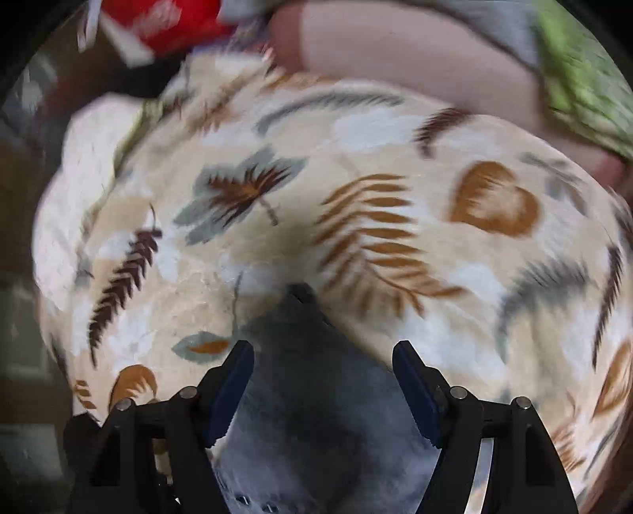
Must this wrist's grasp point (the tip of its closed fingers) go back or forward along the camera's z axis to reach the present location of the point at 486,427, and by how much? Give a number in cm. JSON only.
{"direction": "back", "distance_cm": 7.3}

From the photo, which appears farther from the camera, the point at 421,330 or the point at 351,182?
the point at 351,182

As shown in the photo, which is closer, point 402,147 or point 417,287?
point 417,287

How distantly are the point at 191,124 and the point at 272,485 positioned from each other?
49.6 cm

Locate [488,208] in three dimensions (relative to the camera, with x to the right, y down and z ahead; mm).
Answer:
(191, -80, 220)

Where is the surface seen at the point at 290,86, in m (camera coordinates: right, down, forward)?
(-0.051, -0.330, 0.319)

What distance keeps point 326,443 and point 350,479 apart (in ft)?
0.151

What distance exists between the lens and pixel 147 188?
26.5cm

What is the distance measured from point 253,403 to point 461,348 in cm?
19.3

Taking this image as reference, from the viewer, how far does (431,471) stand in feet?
0.504

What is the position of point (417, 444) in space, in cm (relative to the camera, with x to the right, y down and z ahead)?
(8.6, 14.6, 16.5)

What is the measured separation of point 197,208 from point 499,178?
385mm

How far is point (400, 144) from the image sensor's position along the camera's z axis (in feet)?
0.838

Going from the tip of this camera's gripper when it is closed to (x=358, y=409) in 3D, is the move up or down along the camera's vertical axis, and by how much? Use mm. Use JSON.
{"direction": "down", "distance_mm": 73}

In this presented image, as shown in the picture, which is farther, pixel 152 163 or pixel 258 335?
pixel 152 163

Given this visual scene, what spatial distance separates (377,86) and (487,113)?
7.84 inches

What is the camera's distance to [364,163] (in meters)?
0.252

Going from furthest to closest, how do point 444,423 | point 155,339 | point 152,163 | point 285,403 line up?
1. point 152,163
2. point 155,339
3. point 285,403
4. point 444,423

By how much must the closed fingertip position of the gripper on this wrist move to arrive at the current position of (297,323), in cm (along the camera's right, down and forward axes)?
(-2.2, 0.3, 8.3)

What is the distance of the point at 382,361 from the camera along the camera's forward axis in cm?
19.5

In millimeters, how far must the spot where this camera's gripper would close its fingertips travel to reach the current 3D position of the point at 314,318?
84

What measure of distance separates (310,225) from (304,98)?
235 mm

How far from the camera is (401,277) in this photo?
215 mm

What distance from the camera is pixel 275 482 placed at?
0.552 feet

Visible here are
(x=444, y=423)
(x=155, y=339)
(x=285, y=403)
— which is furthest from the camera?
(x=155, y=339)

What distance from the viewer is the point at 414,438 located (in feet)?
0.553

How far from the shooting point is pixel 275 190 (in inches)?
9.96
